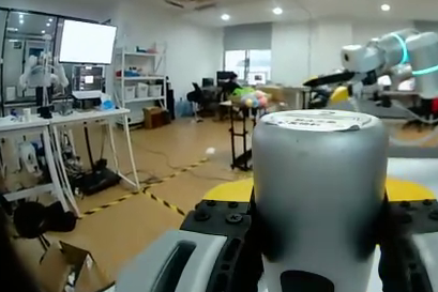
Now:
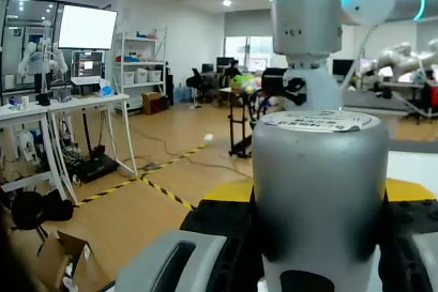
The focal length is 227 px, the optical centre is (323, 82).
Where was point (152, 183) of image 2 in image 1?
[154, 196]
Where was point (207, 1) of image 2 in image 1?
[205, 16]
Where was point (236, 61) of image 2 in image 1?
[235, 75]
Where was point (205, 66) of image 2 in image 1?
[205, 81]
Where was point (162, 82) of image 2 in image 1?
[163, 97]
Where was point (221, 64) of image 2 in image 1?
[221, 78]
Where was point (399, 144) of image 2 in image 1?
[400, 150]
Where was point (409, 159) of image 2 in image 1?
[410, 165]
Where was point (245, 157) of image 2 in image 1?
[247, 170]
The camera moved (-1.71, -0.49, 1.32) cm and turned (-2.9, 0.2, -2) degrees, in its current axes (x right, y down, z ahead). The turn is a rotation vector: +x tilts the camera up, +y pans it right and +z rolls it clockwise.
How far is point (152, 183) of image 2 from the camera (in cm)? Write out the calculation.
Match in image 1: (154, 196)
Lens distortion: too large to triangulate
Estimated depth ≈ 137.8 cm
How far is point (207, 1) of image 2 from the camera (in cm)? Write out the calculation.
Match in image 1: (205, 16)
Lens distortion: too large to triangulate
Estimated depth ≈ 449.5 cm
